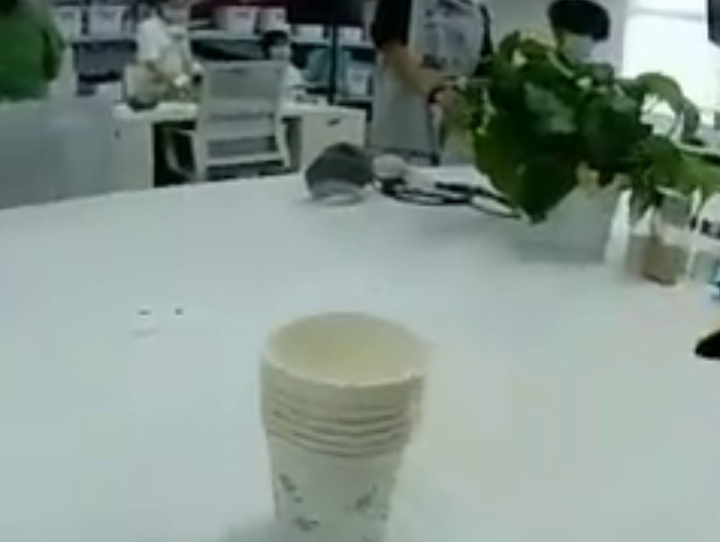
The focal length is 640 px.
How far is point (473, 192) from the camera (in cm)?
119.2
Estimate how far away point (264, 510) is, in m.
0.355
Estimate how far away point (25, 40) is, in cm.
194.0
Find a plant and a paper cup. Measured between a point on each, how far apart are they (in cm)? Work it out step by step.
Plant: at (558, 122), depth ~ 73.7 cm
Paper cup: at (331, 501), depth ~ 28.1 cm
Offset across the image ~ 46.3 cm
Depth offset = 73.7 - 28.1 = 45.6 cm
Total distance = sqrt(offset across the image**2 + depth offset**2) = sqrt(46.3**2 + 45.6**2) = 65.0 cm
